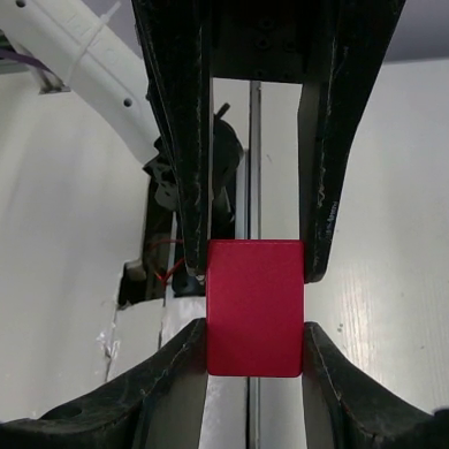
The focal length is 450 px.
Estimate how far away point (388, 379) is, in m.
0.441
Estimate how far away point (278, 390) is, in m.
0.448
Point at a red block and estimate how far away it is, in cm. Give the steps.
Position in the image: (253, 275)
Edges: (255, 241), (255, 375)
Size in pixels = 375 − 241 = 134 px
Physical size ≈ 4.1 cm
Distance from the camera = focal length × physical size / size in pixels = 450 × 4.1 / 134 = 13.8 cm
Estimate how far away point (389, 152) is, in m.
0.567
